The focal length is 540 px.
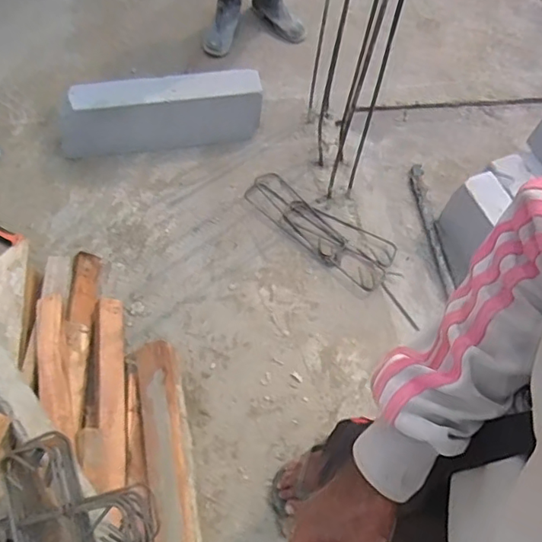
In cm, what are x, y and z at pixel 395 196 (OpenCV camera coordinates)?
(39.4, -23.5, 172.5)

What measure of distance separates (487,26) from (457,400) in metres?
2.162

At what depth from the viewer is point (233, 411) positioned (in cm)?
134.1

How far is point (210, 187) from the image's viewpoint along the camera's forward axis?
1.650m

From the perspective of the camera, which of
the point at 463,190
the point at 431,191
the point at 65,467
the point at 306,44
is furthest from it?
the point at 306,44

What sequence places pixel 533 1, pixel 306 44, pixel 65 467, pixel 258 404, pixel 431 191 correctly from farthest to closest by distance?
pixel 533 1 → pixel 306 44 → pixel 431 191 → pixel 258 404 → pixel 65 467

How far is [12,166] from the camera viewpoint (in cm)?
164.4

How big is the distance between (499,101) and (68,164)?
1484 mm

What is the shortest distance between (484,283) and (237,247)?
46.90 inches

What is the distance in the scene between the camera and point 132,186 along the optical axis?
1.642m

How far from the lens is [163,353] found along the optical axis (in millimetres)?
1292

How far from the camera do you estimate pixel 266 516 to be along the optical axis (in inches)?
48.39

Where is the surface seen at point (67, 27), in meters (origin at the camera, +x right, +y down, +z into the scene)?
(-0.736, -0.882, 1.968)

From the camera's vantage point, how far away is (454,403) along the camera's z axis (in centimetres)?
39.9

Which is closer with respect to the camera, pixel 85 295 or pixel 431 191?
pixel 85 295

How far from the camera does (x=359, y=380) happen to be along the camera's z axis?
1412 millimetres

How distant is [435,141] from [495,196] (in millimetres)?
470

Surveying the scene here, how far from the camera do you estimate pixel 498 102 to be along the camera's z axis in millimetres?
1933

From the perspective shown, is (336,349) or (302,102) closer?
(336,349)

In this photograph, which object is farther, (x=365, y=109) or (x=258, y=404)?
(x=365, y=109)

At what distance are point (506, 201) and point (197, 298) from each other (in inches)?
34.17

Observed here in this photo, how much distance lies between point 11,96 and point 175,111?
0.632 m

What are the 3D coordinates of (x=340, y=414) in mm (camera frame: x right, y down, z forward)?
(175, 360, 1367)
